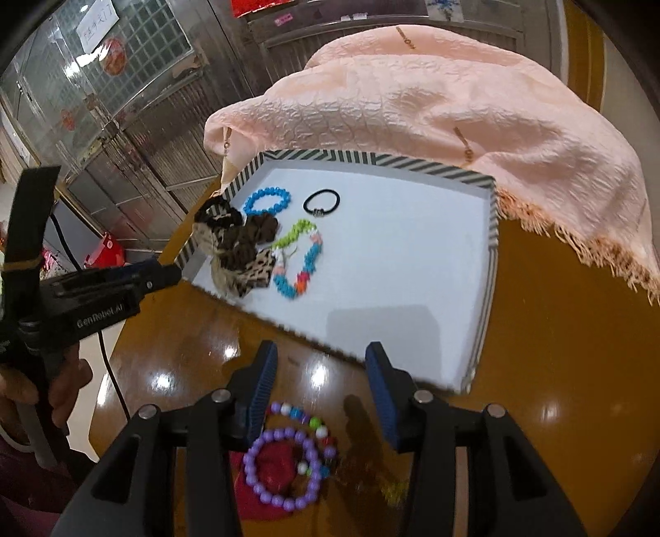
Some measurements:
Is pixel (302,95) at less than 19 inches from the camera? Yes
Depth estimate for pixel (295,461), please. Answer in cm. 16.4 centimeters
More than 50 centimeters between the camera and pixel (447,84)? No
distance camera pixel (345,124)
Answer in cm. 28.7 centimeters
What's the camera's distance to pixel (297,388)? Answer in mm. 202 millimeters
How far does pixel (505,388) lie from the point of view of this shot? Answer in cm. 15.2 centimeters
